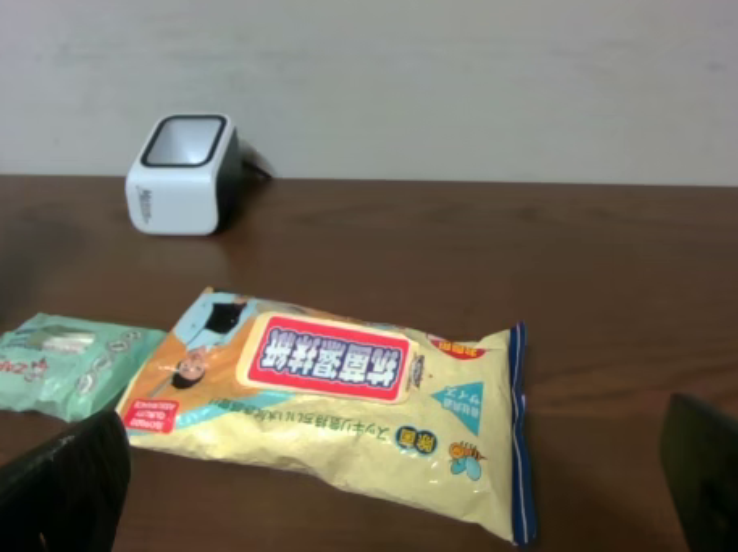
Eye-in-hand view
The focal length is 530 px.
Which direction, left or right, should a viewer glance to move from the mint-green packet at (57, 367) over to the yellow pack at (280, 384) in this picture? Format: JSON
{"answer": "right"}

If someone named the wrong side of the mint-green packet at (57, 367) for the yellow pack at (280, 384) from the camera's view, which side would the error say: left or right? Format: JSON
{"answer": "left"}

